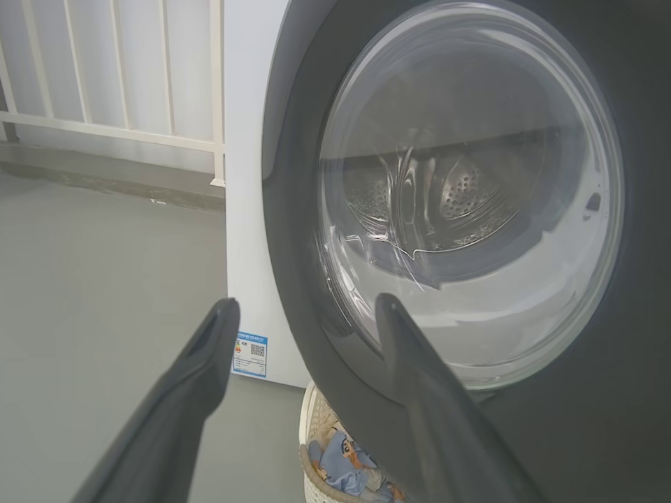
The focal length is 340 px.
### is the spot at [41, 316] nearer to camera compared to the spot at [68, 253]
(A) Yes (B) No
A

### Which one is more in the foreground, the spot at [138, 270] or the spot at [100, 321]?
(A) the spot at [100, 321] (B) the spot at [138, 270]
A

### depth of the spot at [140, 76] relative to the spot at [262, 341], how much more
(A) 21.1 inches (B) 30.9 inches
A

